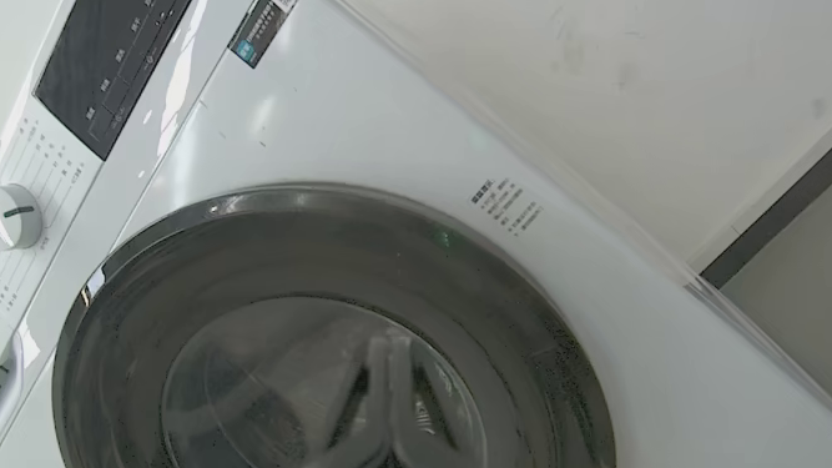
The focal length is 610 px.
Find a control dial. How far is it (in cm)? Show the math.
Position in the image: (11, 202)
Endpoints: (10, 184), (16, 249)
Size in the image = √((16 - 10)² + (249 - 184)²) = 65 px
Actual size ≈ 5.4 cm
Distance = focal length × actual size / size in the image = 610 × 5.4 / 65 = 50.7 cm
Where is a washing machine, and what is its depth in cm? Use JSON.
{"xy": [255, 206], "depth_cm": 43.0}
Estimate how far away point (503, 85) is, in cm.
98.3
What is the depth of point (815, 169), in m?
0.95
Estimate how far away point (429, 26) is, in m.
0.96
